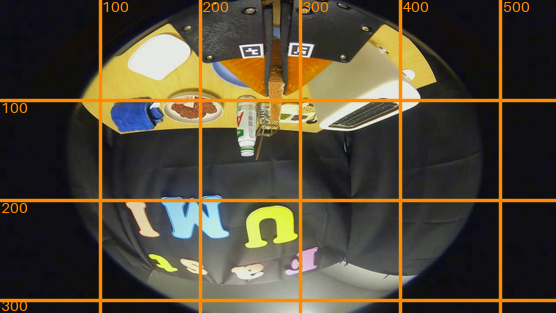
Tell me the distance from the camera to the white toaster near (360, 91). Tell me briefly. Roughly 15.4 cm from the viewpoint.
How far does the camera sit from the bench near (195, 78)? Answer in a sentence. It's 25.6 cm away.
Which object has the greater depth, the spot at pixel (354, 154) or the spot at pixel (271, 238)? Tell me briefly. the spot at pixel (354, 154)
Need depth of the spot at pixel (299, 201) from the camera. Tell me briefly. Maybe 74.4 cm.
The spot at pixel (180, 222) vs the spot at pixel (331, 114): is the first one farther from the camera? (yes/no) Yes
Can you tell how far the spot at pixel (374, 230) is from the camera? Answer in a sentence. It's roughly 59.8 cm from the lens.
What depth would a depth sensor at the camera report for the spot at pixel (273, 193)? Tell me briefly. 71.9 cm, roughly.
